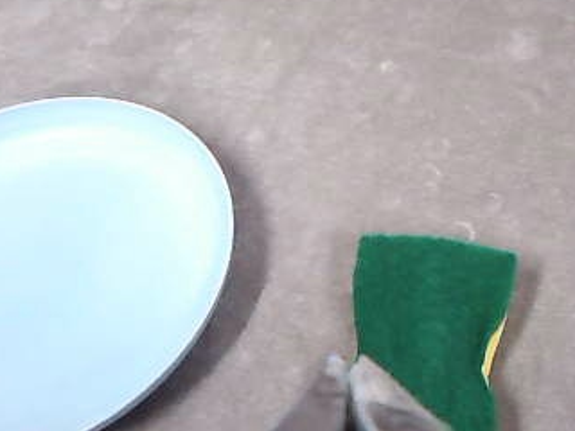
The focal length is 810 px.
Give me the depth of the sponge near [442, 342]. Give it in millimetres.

around 307 mm

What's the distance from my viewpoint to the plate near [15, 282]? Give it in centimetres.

around 39 cm

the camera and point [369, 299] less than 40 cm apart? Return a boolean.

true

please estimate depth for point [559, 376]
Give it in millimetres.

around 325 mm

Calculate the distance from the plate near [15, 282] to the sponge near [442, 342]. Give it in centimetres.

around 21 cm

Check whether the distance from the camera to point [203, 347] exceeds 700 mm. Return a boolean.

false

